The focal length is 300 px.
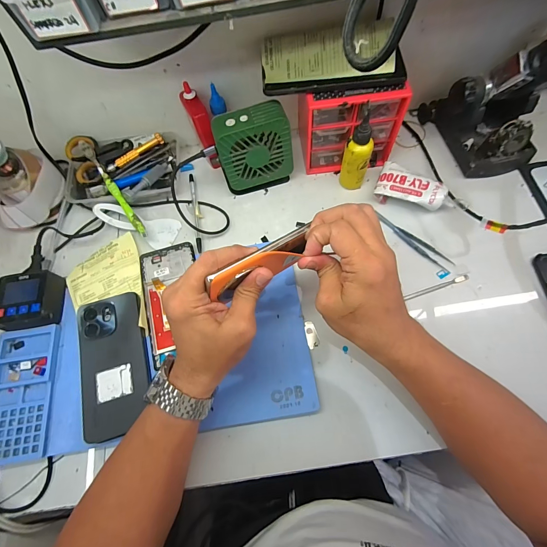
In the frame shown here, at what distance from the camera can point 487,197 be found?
1.386 feet

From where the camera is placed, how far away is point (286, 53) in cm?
36.3

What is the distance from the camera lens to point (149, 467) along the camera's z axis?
266mm

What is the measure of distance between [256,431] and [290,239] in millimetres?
221

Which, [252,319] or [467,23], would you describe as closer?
[252,319]

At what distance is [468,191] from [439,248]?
0.103 m

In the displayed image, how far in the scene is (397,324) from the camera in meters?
0.256

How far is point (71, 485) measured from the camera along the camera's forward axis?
339mm

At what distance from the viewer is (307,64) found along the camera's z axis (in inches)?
14.19

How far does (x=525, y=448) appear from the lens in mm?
248

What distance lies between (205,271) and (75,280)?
0.883 feet

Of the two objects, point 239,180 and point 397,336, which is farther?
point 239,180

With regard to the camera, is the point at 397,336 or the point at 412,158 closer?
the point at 397,336

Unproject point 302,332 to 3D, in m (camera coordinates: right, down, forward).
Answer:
(0.036, 0.073, 0.368)

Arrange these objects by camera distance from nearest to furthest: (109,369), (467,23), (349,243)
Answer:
1. (349,243)
2. (109,369)
3. (467,23)

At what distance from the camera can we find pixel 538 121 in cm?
48.8

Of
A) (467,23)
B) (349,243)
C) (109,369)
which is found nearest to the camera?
(349,243)

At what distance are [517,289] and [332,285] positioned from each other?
273mm

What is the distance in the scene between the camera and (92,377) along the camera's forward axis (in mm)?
351

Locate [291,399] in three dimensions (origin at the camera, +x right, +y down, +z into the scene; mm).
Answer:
(21, 142, 337)

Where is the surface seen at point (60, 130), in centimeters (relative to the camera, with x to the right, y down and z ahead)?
(-31.1, -21.0, 44.6)

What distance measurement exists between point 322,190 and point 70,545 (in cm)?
48.2

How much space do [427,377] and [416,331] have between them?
0.132ft
